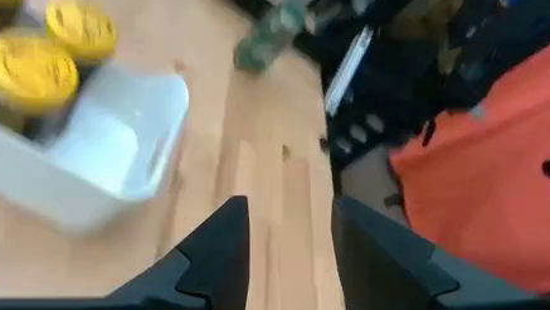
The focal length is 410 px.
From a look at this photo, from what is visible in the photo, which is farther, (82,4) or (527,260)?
(527,260)

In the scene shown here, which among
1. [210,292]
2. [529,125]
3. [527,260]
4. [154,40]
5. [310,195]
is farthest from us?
[529,125]

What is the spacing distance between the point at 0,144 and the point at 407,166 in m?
2.54

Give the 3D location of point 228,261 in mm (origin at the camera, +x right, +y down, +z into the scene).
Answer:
(-9, 19, 73)

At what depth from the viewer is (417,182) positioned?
249.6 cm

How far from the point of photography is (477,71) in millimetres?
806

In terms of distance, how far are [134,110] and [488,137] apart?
226.6 cm

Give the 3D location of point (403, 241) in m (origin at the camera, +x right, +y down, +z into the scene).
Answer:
(0.024, 0.016, 0.078)

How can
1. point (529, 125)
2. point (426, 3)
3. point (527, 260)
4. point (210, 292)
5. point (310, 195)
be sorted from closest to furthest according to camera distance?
1. point (210, 292)
2. point (310, 195)
3. point (426, 3)
4. point (527, 260)
5. point (529, 125)

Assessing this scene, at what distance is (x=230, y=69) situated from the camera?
0.56m

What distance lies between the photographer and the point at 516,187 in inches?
80.72

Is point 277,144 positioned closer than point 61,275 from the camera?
No

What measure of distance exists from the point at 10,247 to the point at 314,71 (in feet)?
1.88

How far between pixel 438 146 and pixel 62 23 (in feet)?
8.08

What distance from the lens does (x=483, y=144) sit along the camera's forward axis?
225.9 cm

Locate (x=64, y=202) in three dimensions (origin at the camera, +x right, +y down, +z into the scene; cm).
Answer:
(-14.1, 3.2, 26.3)

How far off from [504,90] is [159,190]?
2.37 metres

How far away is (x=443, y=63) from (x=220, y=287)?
1.86 m

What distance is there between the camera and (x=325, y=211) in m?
0.54

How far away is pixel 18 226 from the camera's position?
10.89 inches

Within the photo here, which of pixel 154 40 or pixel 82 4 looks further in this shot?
pixel 154 40

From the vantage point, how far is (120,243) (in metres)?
0.32

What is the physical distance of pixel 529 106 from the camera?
215.4cm
